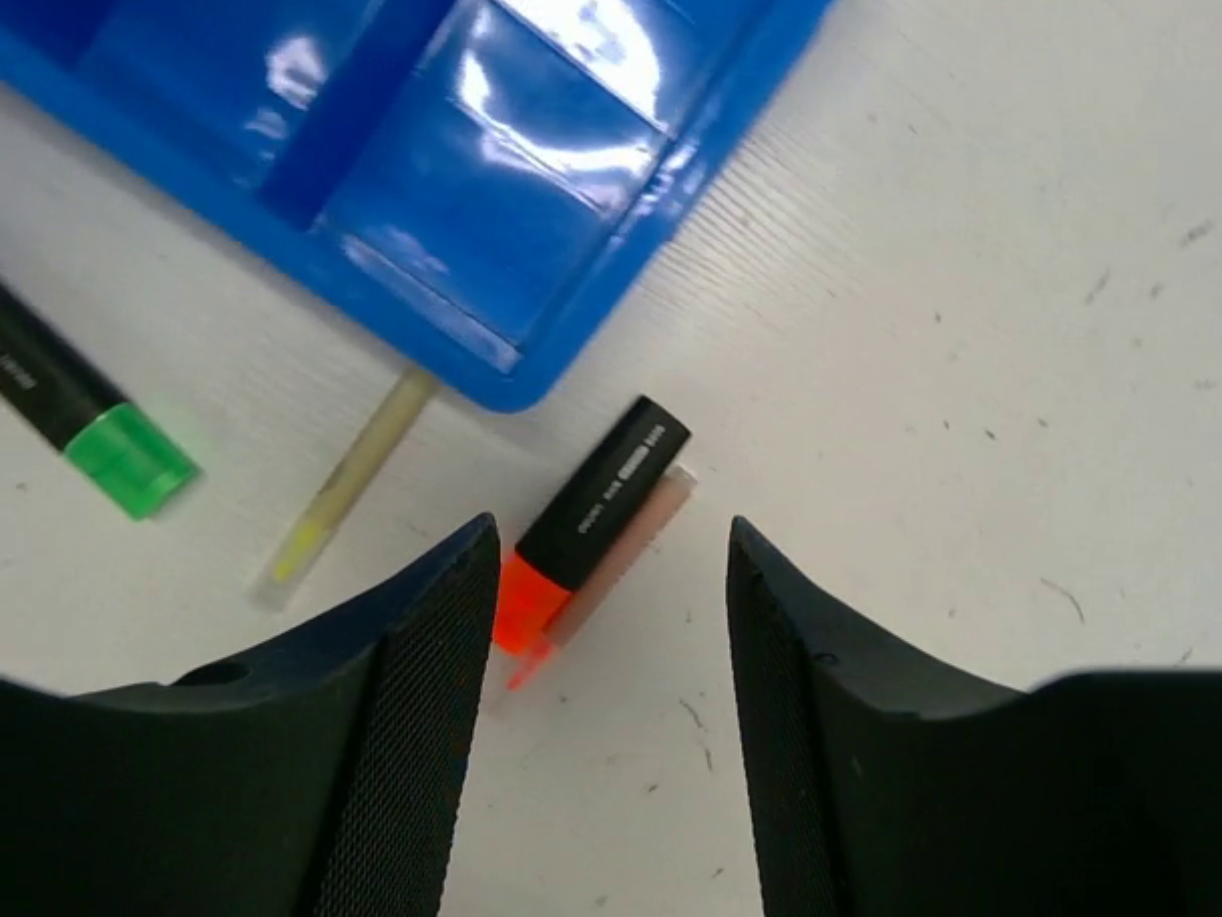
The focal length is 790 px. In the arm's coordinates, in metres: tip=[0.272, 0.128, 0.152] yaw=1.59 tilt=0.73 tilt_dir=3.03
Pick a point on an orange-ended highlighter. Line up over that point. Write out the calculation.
Orange-ended highlighter: at (587, 515)
Spot straight below the gripper: (584, 426)
Gap right in the picture ≈ 0.001 m
Gap up in the picture ≈ -0.029 m
Picture right, in the arm's axes = (cos(yaw), sin(yaw)) = (cos(1.59), sin(1.59)) = (-0.019, 1.000)
Picture up, in the arm's axes = (-sin(yaw), cos(yaw)) = (-1.000, -0.019)
Move = gap right * picture right + gap up * picture up = 0.001 * (-0.019, 1.000) + (-0.029) * (-1.000, -0.019) = (0.029, 0.002) m
Target = tip + move = (0.272, 0.128) + (0.029, 0.002) = (0.301, 0.130) m
Distance to move = sqrt(0.029^2 + 0.002^2) = 0.029 m
Lined up already (within 0.02 m)? 0.029 >= 0.02, so no
